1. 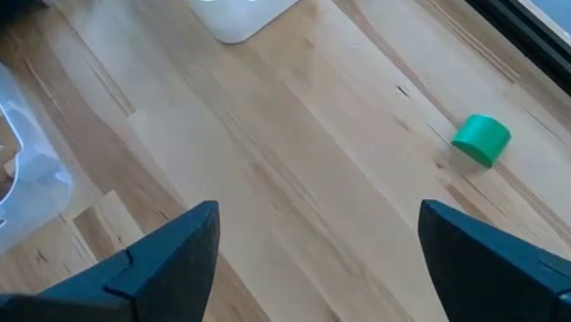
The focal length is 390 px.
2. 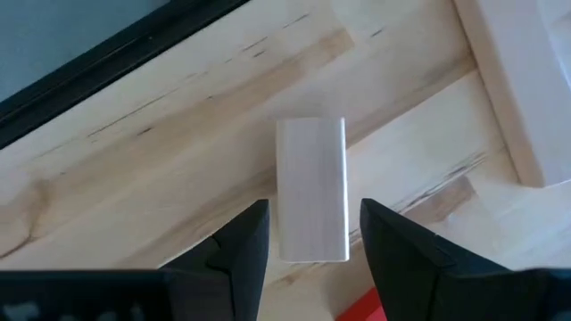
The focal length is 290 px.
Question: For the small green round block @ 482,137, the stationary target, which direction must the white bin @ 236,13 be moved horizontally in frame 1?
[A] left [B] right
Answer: B

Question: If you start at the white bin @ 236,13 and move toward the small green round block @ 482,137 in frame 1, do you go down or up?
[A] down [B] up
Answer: A

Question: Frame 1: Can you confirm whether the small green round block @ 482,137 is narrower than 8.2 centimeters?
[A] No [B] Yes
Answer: B

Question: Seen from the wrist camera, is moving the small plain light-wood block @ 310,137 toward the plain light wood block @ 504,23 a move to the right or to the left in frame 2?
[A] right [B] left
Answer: A

